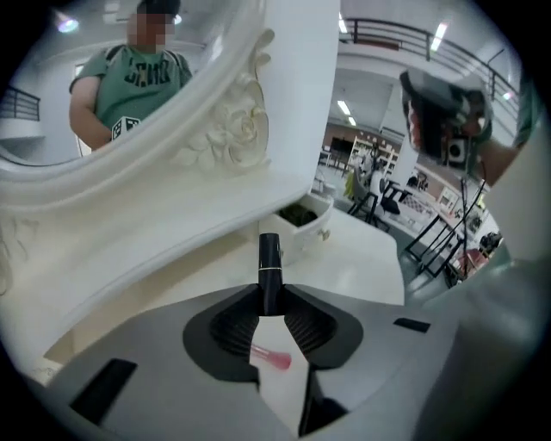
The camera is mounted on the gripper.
As far as I can tell, the drawer at (316, 226) is 208 mm from the camera.
Of the slim black makeup tube at (269, 257) and the surface at (273, 204), the more distant from the viewpoint is the surface at (273, 204).
The estimated depth of the surface at (236, 222) from the camera is 157 mm.
The surface at (338, 323) lies at roughly 50 mm from the camera.
The depth of the surface at (252, 175) is 290 mm.
Measured from the camera, the surface at (272, 196) is 220 mm away.
The estimated depth of the surface at (263, 281) from the camera is 105 mm.
